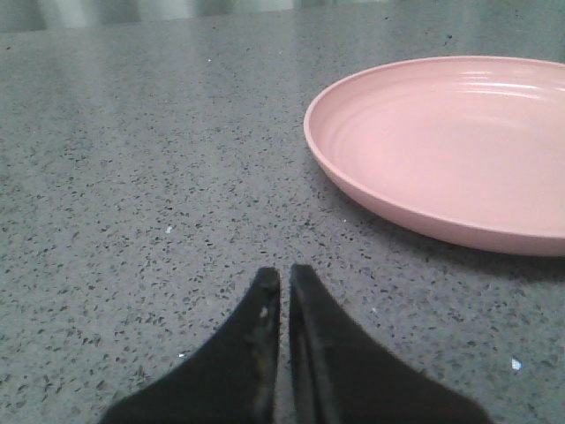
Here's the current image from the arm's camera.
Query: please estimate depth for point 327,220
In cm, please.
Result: 21.8 cm
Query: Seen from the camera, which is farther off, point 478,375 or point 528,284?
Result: Point 528,284
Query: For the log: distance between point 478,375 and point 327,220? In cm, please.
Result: 9.6 cm
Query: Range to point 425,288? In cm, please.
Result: 17.8 cm
